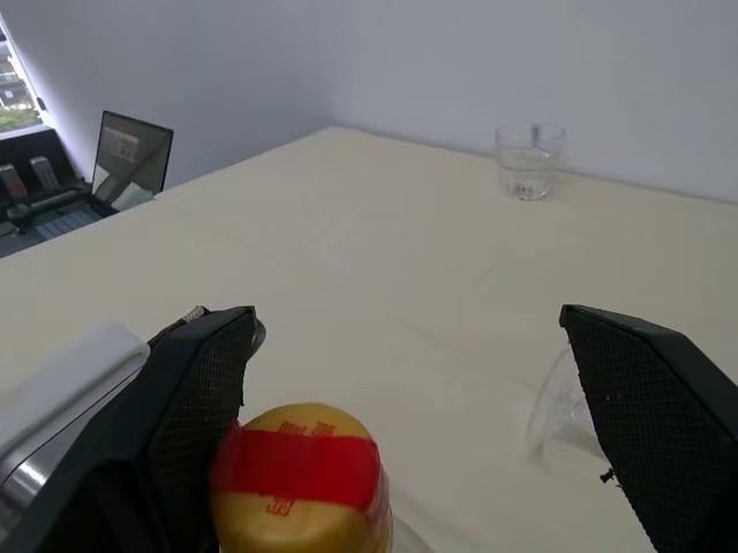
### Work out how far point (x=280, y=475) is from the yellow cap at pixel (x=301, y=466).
About 0.4 cm apart.

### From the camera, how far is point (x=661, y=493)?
Depth: 7.0 cm.

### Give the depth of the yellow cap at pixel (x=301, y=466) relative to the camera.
Depth: 7.7 cm.

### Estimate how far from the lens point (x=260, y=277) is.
Estimated at 49.8 cm.

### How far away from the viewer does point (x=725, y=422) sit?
Its depth is about 5.9 cm.

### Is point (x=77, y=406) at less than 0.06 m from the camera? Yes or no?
No

